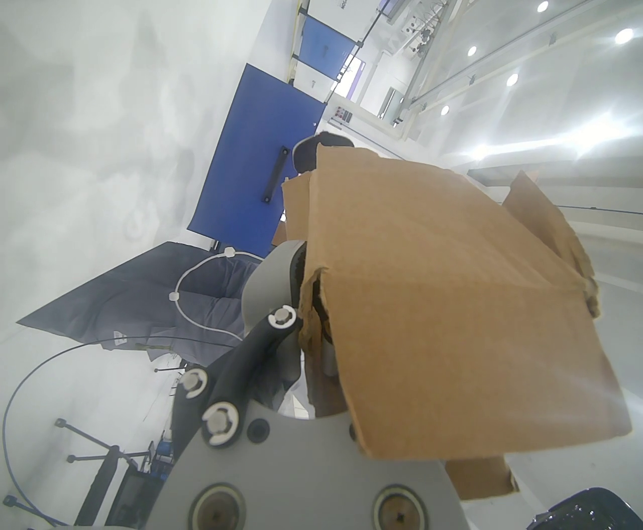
[request] Depth reading at the spot at (122, 486)? Round it.
[reply] About 1.6 m
[request] distance from the spot at (548, 46) to the spot at (302, 68)? Round it.
[reply] About 4.7 m
[request] depth of the spot at (548, 46)
Round it.
[reply] About 3.4 m
[request] Is the camera more than 0.07 m away from the spot at (107, 111)? True or false?
[reply] True
